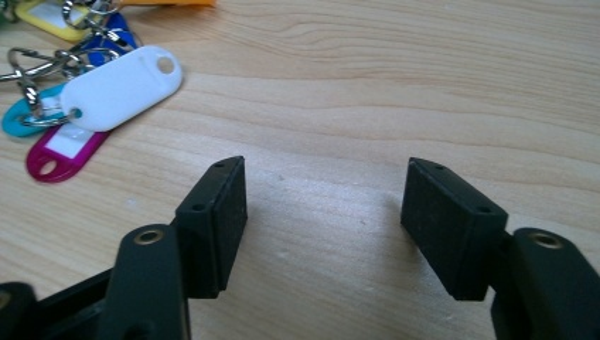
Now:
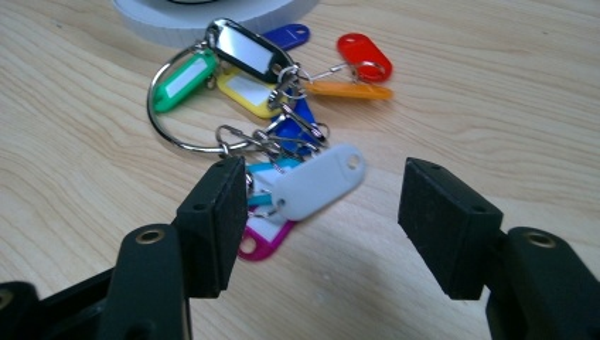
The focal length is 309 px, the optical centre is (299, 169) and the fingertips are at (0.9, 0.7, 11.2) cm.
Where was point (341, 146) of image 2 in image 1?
[146, 48]
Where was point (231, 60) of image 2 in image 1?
out of view
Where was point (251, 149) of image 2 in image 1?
[56, 72]
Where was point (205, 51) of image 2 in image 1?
out of view
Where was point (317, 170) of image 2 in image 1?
[118, 75]
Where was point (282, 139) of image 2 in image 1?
[88, 55]
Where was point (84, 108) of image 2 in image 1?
out of view
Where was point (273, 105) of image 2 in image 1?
[82, 25]
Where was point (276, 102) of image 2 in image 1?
[84, 21]
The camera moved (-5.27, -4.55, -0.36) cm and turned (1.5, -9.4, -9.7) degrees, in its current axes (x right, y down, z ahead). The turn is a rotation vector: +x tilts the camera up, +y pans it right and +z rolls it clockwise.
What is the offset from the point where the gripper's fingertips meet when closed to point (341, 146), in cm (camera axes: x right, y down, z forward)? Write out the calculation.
Match in image 1: (146, 48)
Lens distortion: small
Without the rotation = (146, 48) rotated by (-1.5, 9.4, 9.7) degrees = (226, 46)
Disparity in x = 226 − 341 = -115 px
Pixels from centre = 226 − 299 = -73 px
Depth = (focal length × move right − pixels from centre × move ahead) ÷ disparity = (309 × (-5.27) − (-73) × (-0.36)) ÷ (-115) = (-1628.43 − 26.28) ÷ (-115) = -1654.71 ÷ (-115) = 14.4 cm
Right of the camera = (x − centre x) × depth ÷ focal length = (341 − 299) × 14.4 ÷ 309 = 2.0 cm
Down from the camera = (y − centre y) × depth ÷ focal length = (146 − 169) × 14.4 ÷ 309 = -1.1 cm
From the fingertips = (right, down, depth) − fingertips = (2.0, -1.1, 14.4) − (0.9, 0.7, 11.2) = (1.1, -1.8, 3.2) cm
Would the fingertips close on that exact spot? no
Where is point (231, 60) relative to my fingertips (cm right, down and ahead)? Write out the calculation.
Match in image 1: out of view, so can't triangulate
Estimated depth ≈ 17.4 cm
Right of the camera = (x − centre x) × depth ÷ focal length = (231 − 299) × 17.4 ÷ 309 = -3.8 cm
Down from the camera = (y − centre y) × depth ÷ focal length = (60 − 169) × 17.4 ÷ 309 = -6.1 cm
From the fingertips = (right, down, depth) − fingertips = (-3.8, -6.1, 17.4) − (0.9, 0.7, 11.2) = (-4.7, -6.8, 6.2) cm
Would the fingertips close on that exact spot? no
